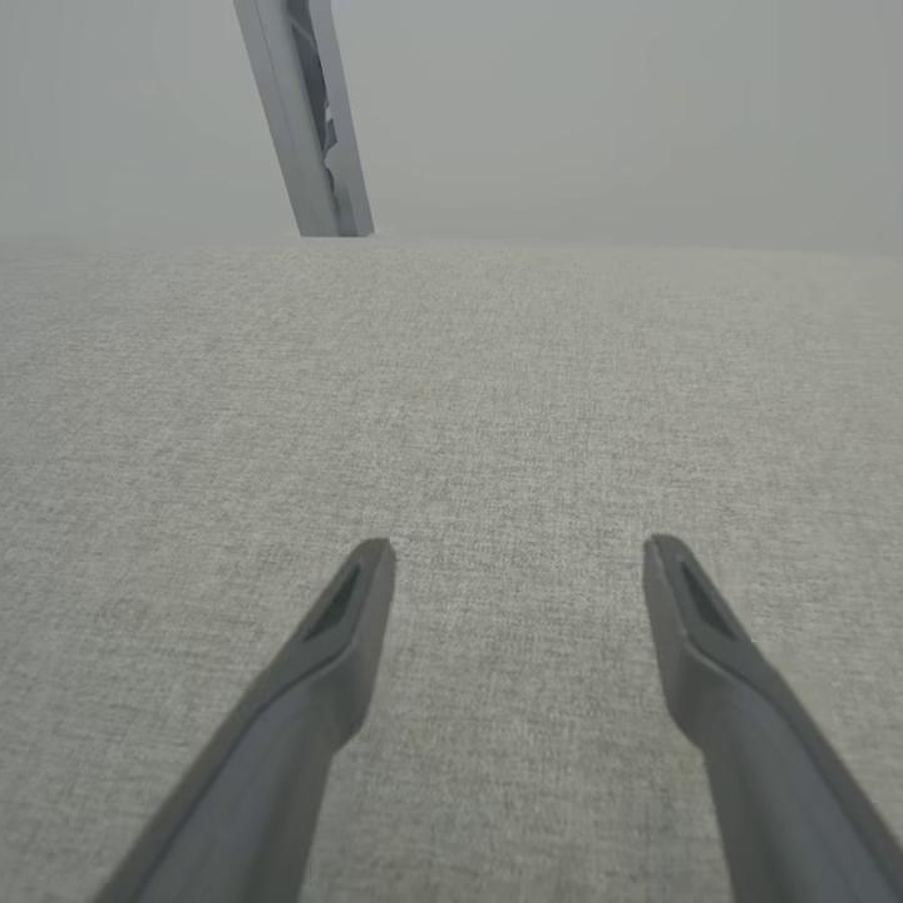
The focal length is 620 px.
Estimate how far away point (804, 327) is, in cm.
21.8
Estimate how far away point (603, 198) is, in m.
0.540
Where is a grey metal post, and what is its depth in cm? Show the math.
Position in the image: (304, 113)
Opposite edges: (268, 124), (348, 108)
Apparent size = sqrt((348 - 268)^2 + (124 - 108)^2) = 82 px
Physical size ≈ 7.2 cm
Distance = focal length * physical size / apparent size = 620 * 7.2 / 82 = 54.4 cm
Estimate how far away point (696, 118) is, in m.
0.485
